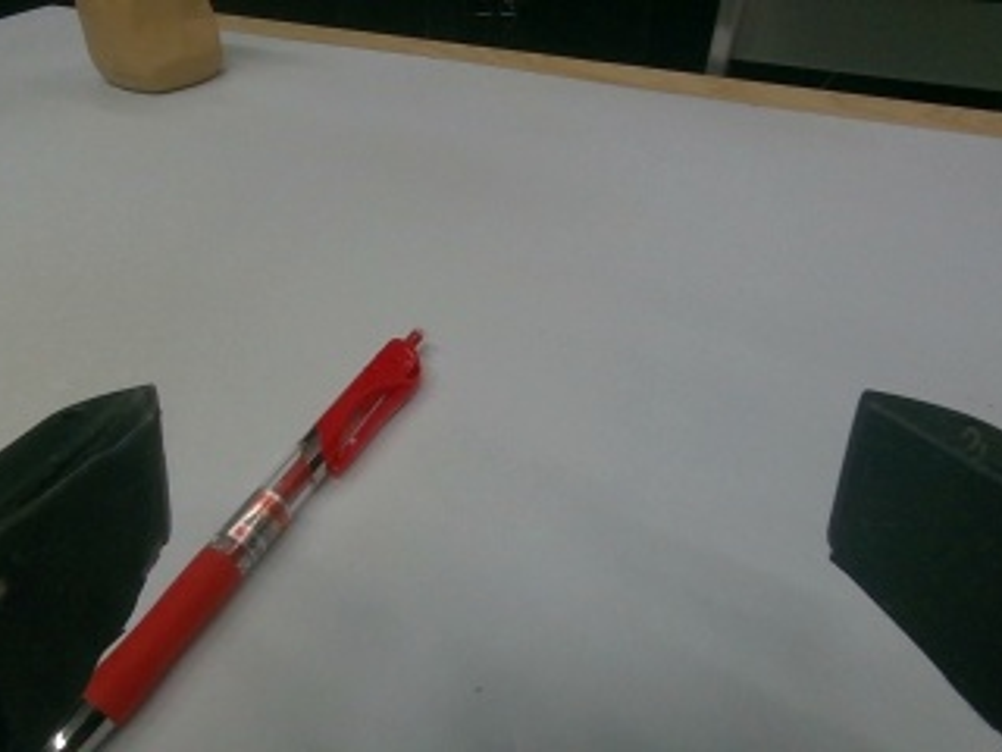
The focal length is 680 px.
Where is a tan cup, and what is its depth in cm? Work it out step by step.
Position in the image: (154, 39)
Endpoints: (89, 47), (220, 47)
Span in pixels = 220 - 89 = 131 px
Real span ~ 7.7 cm
Depth = focal length * real span / span in pixels = 680 * 7.7 / 131 = 40.0 cm
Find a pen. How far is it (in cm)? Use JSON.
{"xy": [126, 675], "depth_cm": 13.7}
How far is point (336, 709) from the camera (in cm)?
14.1
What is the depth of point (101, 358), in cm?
22.8
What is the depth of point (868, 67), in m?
1.399
